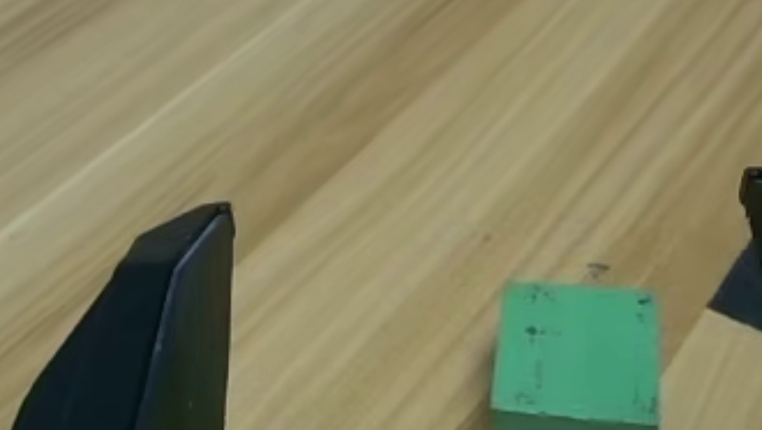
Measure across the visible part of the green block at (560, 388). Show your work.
Real size ~ 4.2 cm
Endpoints: (491, 383), (661, 396)
Size in pixels = sqrt((661 - 491)**2 + (396 - 383)**2) = 170 px
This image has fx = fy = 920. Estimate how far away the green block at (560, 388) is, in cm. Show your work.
Distance from the camera = focal length * real size / size in pixels = 920 * 4.2 / 170 = 22.7 cm
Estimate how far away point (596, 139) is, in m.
0.344
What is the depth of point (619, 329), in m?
0.239
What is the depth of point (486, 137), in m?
0.350
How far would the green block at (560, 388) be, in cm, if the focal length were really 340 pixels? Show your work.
Distance from the camera = focal length * real size / size in pixels = 340 * 4.2 / 170 = 8.4 cm
